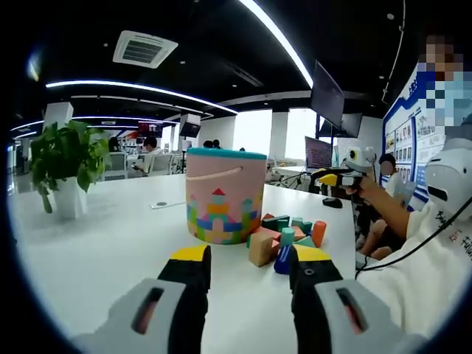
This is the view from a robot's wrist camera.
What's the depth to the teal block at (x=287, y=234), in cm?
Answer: 30.6
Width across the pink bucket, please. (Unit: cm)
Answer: 17.2
